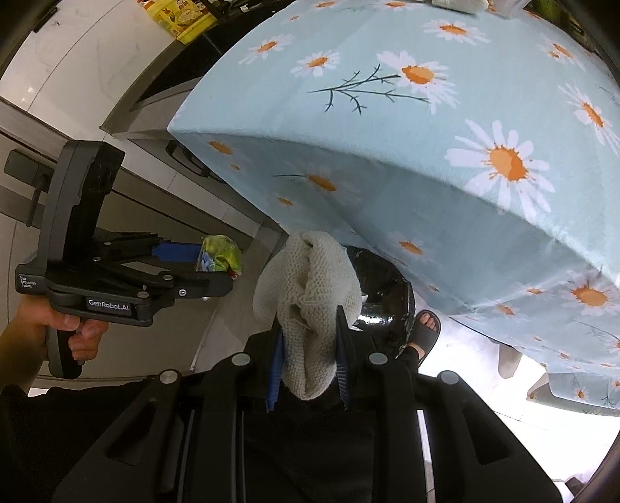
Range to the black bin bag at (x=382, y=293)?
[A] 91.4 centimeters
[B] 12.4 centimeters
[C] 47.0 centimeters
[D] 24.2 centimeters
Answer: C
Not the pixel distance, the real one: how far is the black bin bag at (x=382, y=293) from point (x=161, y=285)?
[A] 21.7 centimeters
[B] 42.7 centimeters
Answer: B
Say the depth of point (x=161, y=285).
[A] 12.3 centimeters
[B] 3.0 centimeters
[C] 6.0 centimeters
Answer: A
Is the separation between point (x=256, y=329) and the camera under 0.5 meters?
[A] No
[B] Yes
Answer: A
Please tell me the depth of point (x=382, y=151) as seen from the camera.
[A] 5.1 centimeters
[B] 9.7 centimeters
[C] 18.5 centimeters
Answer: B
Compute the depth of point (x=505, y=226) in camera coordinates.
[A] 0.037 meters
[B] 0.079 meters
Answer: B
